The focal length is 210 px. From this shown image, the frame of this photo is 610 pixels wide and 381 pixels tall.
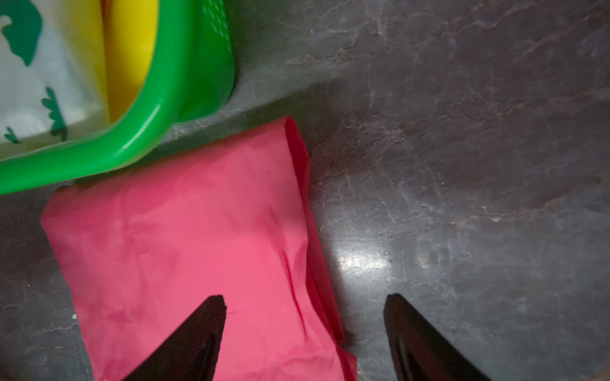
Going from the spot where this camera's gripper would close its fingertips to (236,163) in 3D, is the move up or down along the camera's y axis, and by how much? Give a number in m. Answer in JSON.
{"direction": "up", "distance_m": 0.065}

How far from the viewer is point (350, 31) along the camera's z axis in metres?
0.151

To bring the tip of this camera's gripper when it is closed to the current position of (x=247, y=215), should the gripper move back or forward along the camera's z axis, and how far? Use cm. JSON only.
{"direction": "forward", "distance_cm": 5.0}

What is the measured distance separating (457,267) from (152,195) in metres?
0.227

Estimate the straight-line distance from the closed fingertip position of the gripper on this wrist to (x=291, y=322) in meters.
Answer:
0.064

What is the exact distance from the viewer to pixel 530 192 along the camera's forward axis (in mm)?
137

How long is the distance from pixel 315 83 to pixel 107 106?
14.4 centimetres

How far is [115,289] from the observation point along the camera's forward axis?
0.594ft

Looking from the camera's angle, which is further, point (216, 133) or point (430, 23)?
point (216, 133)

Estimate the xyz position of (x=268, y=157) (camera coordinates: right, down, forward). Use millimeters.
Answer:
(-20, -18, 134)

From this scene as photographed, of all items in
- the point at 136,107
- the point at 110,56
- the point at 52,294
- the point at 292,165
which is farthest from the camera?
the point at 52,294

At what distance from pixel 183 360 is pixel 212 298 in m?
0.025

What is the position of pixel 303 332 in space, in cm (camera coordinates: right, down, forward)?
(0.2, 9.2, 14.6)

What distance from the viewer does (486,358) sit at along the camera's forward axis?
0.519 feet

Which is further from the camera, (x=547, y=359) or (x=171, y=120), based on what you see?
(x=547, y=359)

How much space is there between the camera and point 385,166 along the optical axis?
159 mm

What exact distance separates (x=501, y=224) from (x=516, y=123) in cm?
6.2

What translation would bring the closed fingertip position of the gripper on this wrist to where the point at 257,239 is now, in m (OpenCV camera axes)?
(-0.031, -0.017, 0.052)

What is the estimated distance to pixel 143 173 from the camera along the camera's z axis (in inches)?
6.45

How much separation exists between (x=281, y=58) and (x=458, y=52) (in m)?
0.121

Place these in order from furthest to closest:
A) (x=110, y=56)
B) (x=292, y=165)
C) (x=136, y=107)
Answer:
(x=110, y=56), (x=292, y=165), (x=136, y=107)

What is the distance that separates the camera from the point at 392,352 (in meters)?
0.089

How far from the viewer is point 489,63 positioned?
0.443 feet

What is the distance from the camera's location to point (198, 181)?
0.148m

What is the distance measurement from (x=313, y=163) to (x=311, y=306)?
0.096m

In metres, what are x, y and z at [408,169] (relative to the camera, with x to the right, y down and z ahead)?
(0.078, -0.012, 0.155)
